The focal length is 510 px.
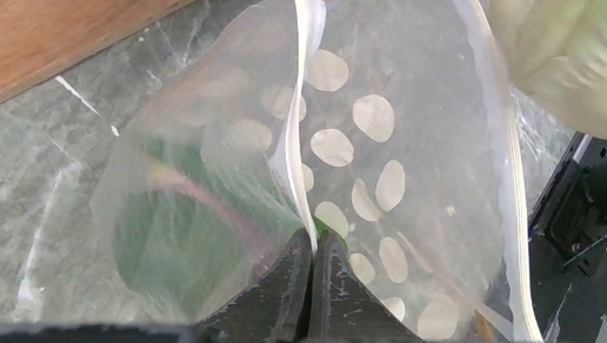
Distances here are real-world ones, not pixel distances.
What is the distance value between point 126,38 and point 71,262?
0.18 m

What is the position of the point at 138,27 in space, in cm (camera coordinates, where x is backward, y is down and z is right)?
(-41.1, -11.3, -12.9)

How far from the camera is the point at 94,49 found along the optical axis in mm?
389

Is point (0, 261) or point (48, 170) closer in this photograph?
point (0, 261)

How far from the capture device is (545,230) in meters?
0.50

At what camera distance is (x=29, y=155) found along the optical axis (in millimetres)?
353

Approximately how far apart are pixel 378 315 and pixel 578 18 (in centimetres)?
9.1

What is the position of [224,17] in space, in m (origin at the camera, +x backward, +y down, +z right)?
(-0.452, -0.135, -0.068)

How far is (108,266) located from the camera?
34.5 cm

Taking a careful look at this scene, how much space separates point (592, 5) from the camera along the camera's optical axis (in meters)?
0.12

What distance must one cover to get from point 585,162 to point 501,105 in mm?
418

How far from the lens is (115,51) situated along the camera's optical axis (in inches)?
15.86

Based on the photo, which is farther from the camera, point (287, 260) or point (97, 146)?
point (97, 146)

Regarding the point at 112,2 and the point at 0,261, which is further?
the point at 112,2

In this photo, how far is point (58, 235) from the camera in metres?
0.34

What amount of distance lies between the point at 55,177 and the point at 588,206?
504 mm

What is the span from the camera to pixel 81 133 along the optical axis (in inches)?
14.58
